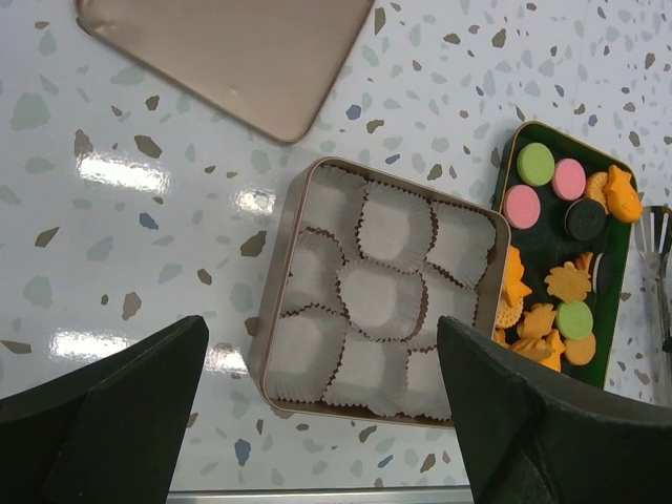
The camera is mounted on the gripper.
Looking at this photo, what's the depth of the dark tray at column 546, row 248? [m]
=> 0.431 meters.
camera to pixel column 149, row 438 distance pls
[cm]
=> 10.2 centimeters.
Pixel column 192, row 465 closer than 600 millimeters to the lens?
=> Yes.
